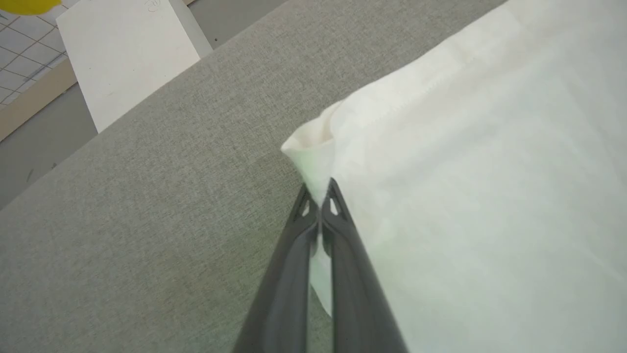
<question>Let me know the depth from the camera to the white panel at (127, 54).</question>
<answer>approximately 0.409 m</answer>
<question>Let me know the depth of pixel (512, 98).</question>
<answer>approximately 0.128 m</answer>
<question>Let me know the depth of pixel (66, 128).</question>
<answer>approximately 0.572 m</answer>
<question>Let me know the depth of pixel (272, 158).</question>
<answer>approximately 0.136 m</answer>
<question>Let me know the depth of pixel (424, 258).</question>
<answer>approximately 0.123 m</answer>
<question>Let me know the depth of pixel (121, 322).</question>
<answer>approximately 0.136 m</answer>
